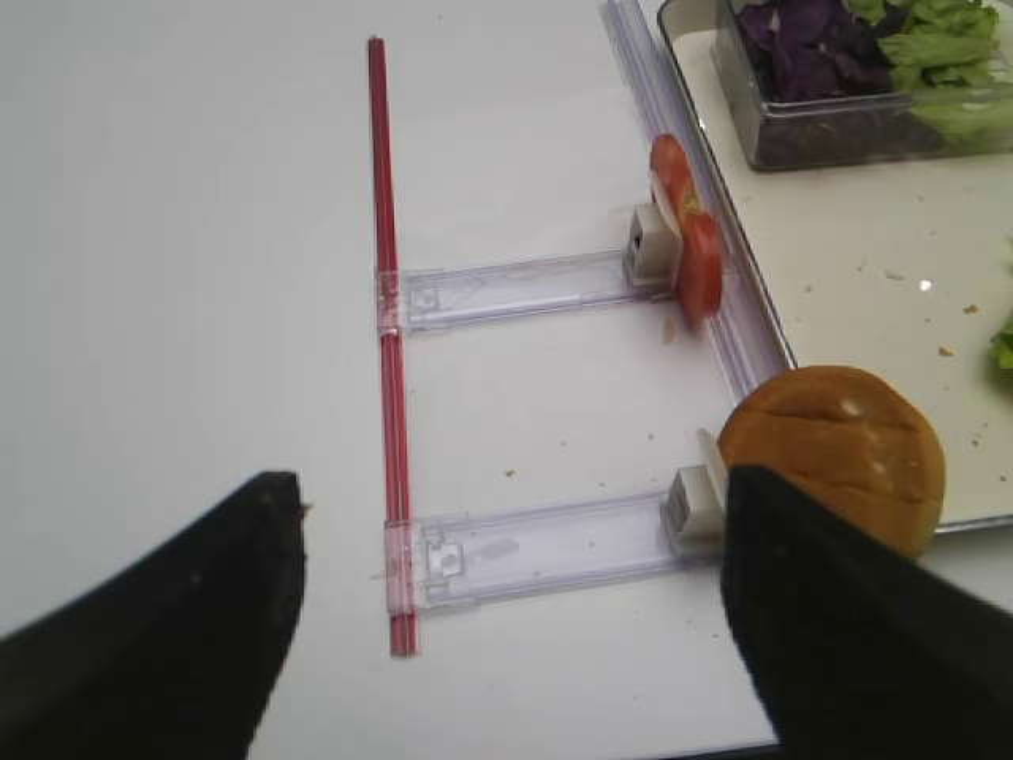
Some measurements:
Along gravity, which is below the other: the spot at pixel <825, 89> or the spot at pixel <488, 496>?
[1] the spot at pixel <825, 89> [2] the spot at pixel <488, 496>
2
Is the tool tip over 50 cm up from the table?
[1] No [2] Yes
1
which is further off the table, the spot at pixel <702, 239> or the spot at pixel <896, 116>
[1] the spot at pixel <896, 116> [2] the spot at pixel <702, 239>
2
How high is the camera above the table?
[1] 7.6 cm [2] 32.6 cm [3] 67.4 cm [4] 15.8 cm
2
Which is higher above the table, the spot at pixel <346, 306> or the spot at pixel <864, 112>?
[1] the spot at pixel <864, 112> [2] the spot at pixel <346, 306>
1
